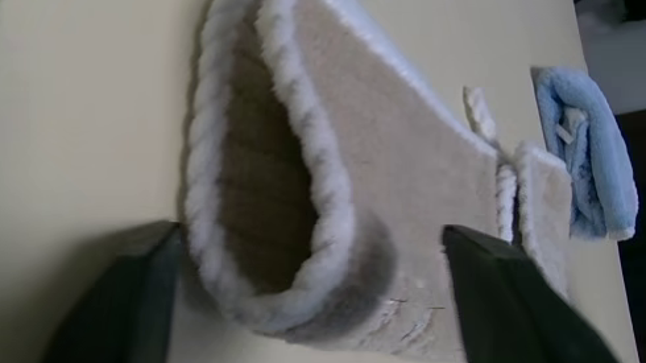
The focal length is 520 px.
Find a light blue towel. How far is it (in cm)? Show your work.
Position in the image: (582, 130)
Edge pixels: (564, 67), (612, 237)
Span in the image = sqrt((612 - 564)**2 + (237 - 67)**2) = 177 px
Physical span ~ 16.6 cm
Depth = focal length * physical span / span in the image = 520 * 16.6 / 177 = 48.8 cm
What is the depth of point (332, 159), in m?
0.127
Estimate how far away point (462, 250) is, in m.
0.115
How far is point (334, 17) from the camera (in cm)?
15.9
